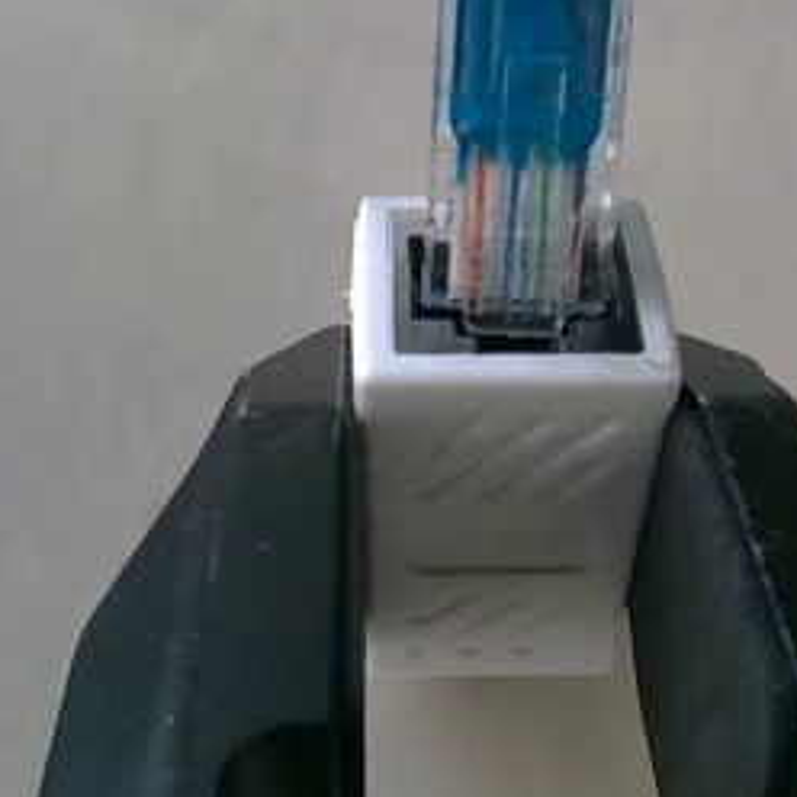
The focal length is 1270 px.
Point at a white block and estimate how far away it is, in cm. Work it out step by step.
Pixel: (512, 461)
Edge pixels: (361, 437), (660, 437)
Size in pixels = 660 - 361 = 299 px
True size ≈ 1.9 cm
Depth = focal length × true size / size in pixels = 1270 × 1.9 / 299 = 8.1 cm
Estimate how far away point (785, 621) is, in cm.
6.3
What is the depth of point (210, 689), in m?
0.061
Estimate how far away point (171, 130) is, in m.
0.125
